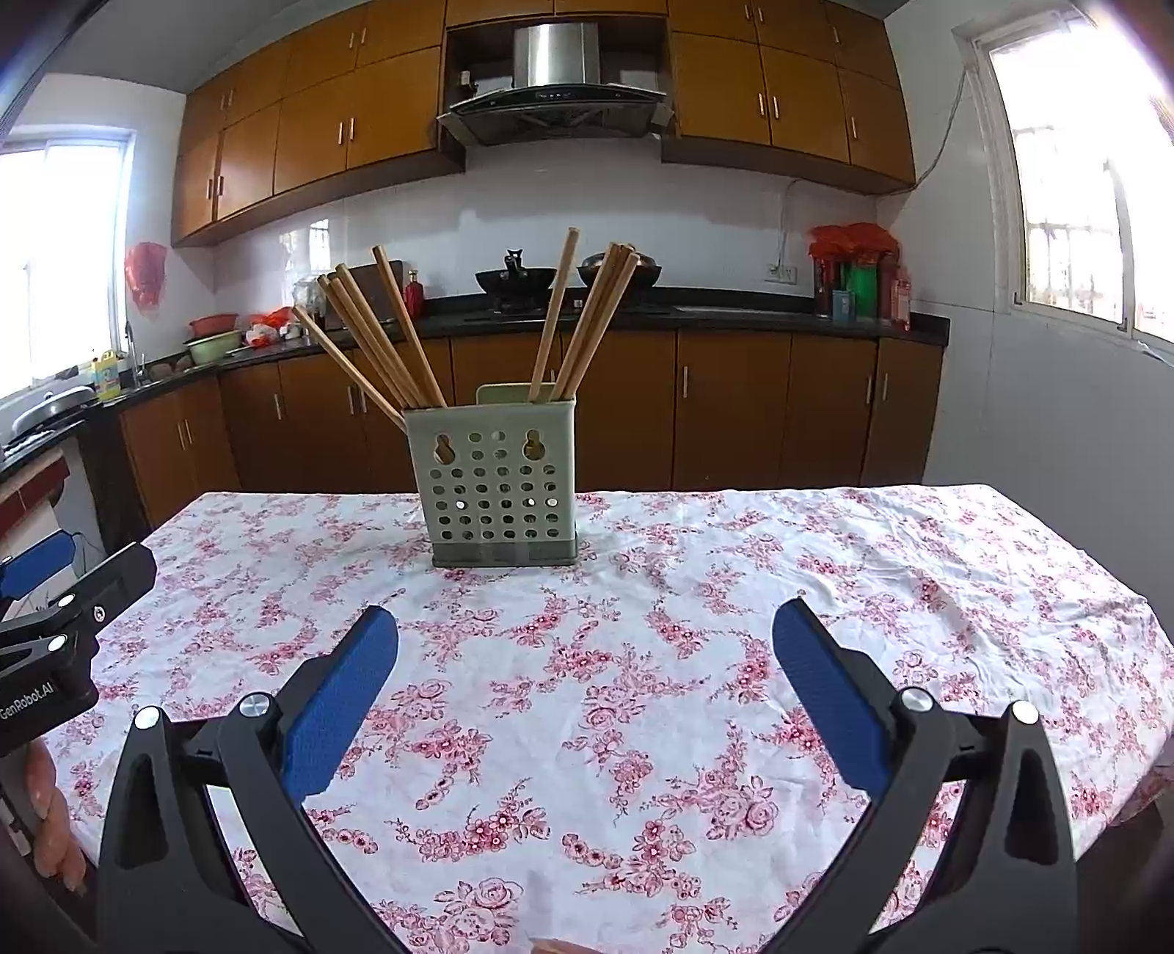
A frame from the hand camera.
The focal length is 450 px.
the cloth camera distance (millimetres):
210
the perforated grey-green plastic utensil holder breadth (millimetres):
127
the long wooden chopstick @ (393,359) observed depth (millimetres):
297
